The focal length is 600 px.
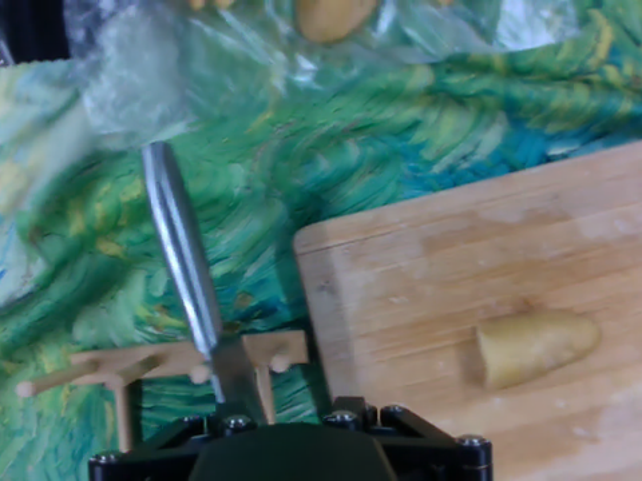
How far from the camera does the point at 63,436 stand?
1.327ft

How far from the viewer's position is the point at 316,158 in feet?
1.35

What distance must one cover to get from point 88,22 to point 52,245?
0.15 metres

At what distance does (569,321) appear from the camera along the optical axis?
0.39 m

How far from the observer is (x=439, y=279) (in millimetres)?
397

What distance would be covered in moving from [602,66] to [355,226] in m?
0.20

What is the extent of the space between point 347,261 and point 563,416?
17.0 cm

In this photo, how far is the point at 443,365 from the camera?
0.39 metres

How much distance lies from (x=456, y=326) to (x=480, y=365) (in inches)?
1.14

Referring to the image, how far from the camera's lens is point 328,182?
0.41 m

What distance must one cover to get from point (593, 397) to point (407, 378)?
119mm

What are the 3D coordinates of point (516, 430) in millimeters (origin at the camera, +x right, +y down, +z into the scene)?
(126, 122, 393)

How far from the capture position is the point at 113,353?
39.7cm

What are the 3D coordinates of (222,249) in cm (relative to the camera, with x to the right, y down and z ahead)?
(-6.6, 0.6, 40.3)

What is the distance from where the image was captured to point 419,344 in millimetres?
395

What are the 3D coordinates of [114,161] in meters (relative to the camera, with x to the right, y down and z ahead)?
(-0.142, -0.055, 0.412)

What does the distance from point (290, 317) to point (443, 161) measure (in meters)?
0.15

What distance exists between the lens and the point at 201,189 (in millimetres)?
414
